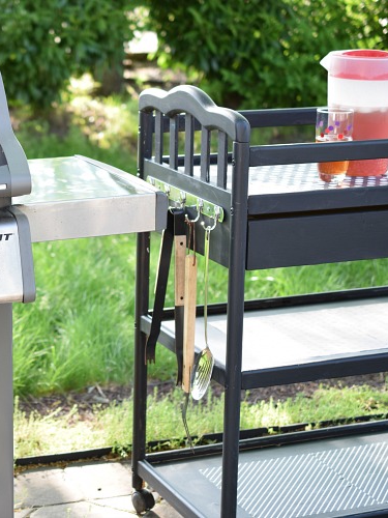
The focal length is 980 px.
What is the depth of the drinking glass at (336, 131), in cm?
234.4
